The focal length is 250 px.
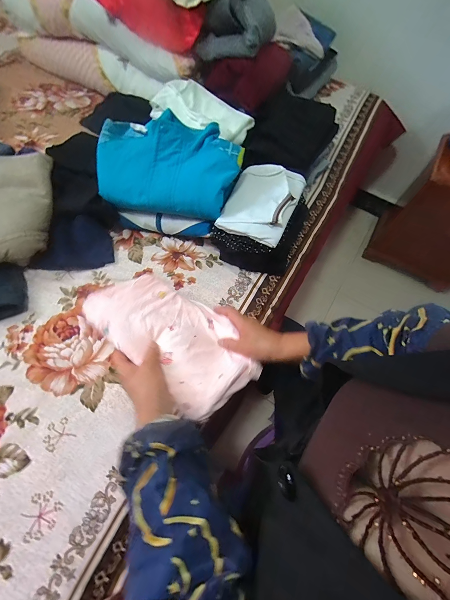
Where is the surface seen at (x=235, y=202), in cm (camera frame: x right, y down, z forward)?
(2.4, -21.6, 54.7)

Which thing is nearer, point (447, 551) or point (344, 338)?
point (447, 551)

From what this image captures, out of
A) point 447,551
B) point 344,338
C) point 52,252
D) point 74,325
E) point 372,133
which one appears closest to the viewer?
point 447,551

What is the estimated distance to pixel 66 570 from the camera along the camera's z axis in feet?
1.149

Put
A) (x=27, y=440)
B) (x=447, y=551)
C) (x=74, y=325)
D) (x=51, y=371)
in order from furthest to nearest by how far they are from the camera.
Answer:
(x=74, y=325) > (x=51, y=371) > (x=27, y=440) > (x=447, y=551)

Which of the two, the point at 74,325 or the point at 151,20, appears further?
the point at 151,20

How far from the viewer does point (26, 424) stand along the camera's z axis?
1.385 feet

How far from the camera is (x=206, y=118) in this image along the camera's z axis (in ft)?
1.996

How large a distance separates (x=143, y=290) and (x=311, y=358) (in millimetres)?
316

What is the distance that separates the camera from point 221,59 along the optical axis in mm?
661

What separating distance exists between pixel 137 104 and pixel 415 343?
96.5cm

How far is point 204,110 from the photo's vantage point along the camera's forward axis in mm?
637

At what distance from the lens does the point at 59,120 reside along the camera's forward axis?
2.584 feet

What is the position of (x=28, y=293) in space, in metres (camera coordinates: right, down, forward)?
(-0.425, -0.015, 0.534)

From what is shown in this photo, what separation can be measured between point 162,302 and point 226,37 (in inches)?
28.76

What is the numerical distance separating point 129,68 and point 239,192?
59.2 centimetres

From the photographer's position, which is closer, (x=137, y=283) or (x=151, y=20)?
(x=137, y=283)

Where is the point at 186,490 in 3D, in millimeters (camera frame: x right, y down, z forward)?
(-41, 199, 258)

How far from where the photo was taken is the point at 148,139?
1.778 ft

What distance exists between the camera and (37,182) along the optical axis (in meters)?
0.556

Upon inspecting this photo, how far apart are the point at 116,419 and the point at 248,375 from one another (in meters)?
0.251

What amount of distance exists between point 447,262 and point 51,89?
1.655m

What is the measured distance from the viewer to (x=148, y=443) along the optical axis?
281 mm
